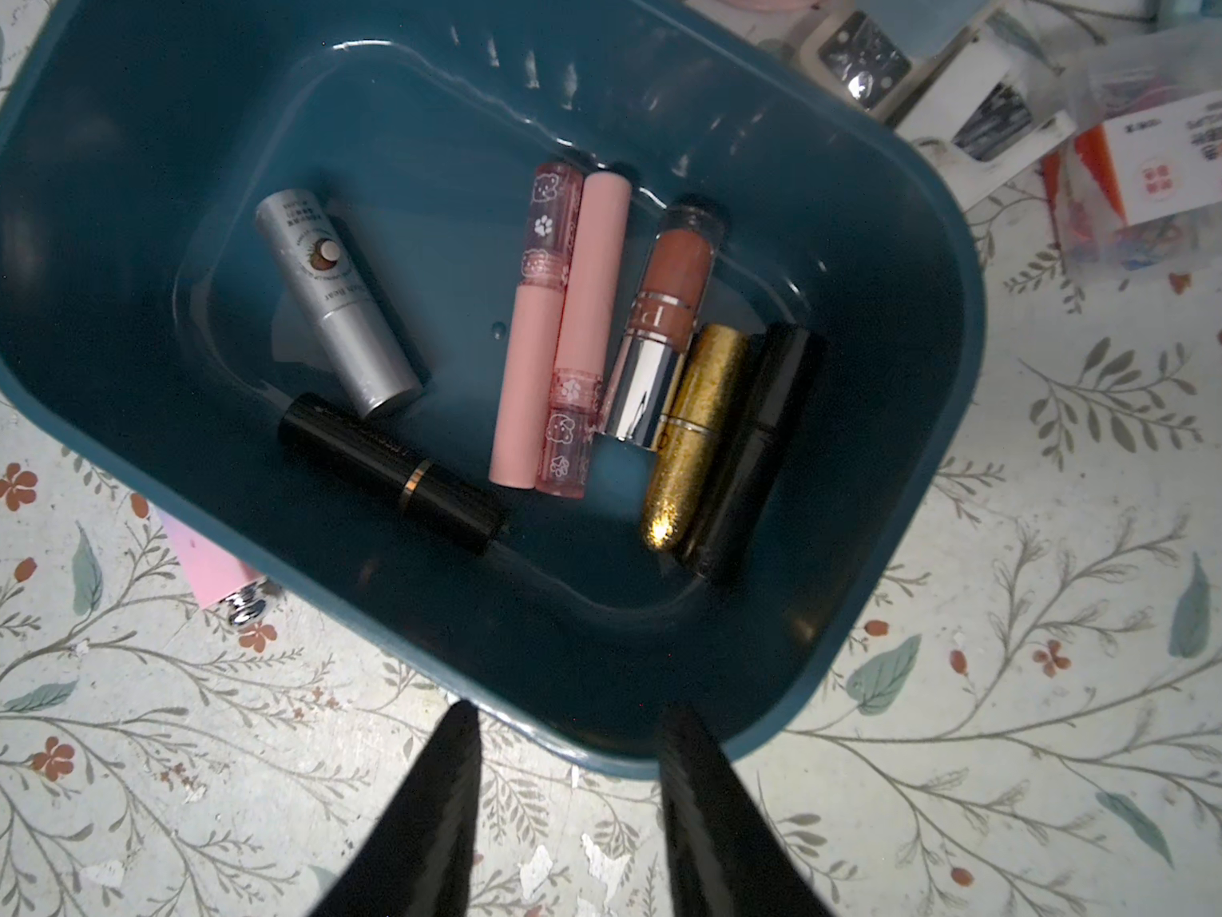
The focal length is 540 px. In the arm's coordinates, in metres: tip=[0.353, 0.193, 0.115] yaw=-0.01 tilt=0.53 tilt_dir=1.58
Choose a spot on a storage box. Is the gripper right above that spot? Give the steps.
Storage box: at (84, 208)
Spot straight below the gripper: (586, 599)
Error right in the picture ≈ -0.148 m
Error up in the picture ≈ 0.114 m
Picture right, in the arm's axes = (cos(yaw), sin(yaw)) = (cos(-0.01), sin(-0.01)) = (1.000, -0.010)
Picture up, in the arm's axes = (-sin(yaw), cos(yaw)) = (0.010, 1.000)
Move = error right × picture right + error up × picture up = -0.148 × (1.000, -0.010) + 0.114 × (0.010, 1.000) = (-0.147, 0.115) m
Target = tip + move = (0.353, 0.193) + (-0.147, 0.115) = (0.206, 0.308) m
Distance to move = √((-0.147)² + 0.115²) = 0.187 m
Lined up (within 0.02 m)? 0.187 ≥ 0.02, so no
